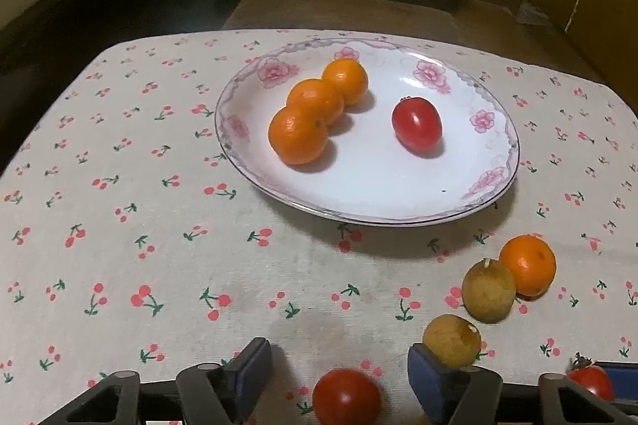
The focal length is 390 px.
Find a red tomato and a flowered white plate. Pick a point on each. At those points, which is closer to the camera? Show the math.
Red tomato: pixel (346, 402), depth ≈ 14.3 cm
Flowered white plate: pixel (492, 184), depth ≈ 19.6 cm
Comparison: 14.3 < 19.6
Closer to the camera: red tomato
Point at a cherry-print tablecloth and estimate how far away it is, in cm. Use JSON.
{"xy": [103, 245], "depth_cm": 18.8}
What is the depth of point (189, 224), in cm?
20.1
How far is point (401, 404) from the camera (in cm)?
16.4
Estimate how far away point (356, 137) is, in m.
0.242
